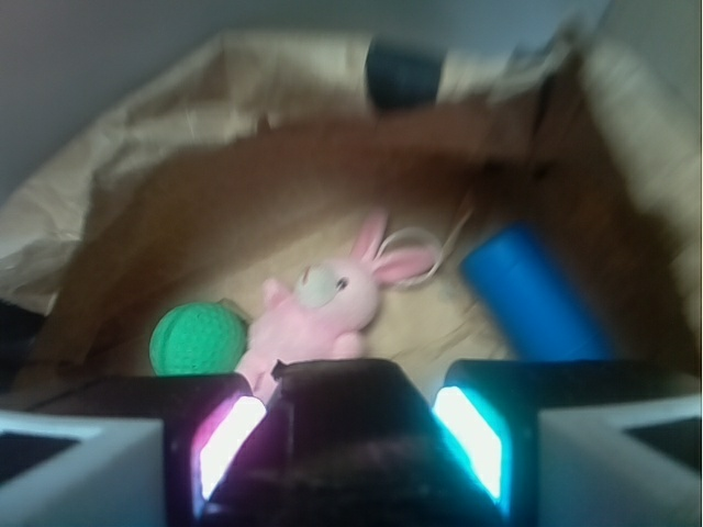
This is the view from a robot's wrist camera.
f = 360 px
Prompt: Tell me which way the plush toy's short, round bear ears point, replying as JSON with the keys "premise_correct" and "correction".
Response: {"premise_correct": false, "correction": "The plush toy has long rabbit ears, not short, round bear ears."}

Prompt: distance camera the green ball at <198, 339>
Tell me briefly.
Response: Close to 0.157 m.

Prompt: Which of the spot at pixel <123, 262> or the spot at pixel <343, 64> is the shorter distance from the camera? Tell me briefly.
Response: The spot at pixel <343, 64> is the nearer one.

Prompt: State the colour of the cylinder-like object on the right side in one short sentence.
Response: The cylinder-like object on the right is blue.

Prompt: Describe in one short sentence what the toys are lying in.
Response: They are lying in a brown container that looks like a paper bag or box.

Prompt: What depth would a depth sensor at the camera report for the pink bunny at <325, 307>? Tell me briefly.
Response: That's 0.159 m.

